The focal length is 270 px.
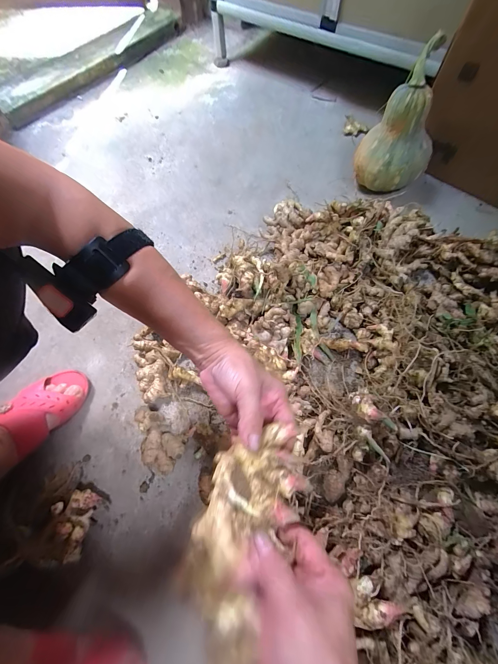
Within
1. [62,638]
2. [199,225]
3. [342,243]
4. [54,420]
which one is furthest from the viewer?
[199,225]

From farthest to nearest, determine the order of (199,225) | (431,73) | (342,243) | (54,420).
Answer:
(431,73), (199,225), (342,243), (54,420)

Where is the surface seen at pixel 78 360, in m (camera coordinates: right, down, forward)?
(-0.318, 0.054, 0.507)

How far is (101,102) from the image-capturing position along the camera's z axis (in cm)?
96.0

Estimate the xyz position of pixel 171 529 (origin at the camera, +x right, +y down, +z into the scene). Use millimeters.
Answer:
(-113, 287, 396)

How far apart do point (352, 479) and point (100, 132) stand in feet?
3.785

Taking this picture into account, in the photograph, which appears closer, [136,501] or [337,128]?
[136,501]

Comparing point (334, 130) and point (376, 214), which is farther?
point (334, 130)

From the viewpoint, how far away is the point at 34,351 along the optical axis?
0.511 m

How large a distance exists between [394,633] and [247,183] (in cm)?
87.7

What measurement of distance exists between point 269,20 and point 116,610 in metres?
1.638

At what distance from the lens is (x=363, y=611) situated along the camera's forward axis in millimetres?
306

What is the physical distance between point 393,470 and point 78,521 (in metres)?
0.467

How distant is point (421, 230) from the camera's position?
1.998 feet

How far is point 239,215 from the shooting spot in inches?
26.46

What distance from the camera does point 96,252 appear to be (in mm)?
230

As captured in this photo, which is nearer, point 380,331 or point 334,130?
point 380,331

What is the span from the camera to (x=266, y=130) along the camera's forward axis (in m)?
0.845

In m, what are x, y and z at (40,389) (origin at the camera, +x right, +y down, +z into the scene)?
(-0.342, 0.094, 0.445)

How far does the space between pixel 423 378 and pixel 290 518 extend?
1.136 ft

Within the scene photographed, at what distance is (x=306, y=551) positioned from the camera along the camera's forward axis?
0.697 feet

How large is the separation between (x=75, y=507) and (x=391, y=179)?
0.872 metres

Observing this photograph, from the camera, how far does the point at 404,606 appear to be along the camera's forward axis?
11.80 inches
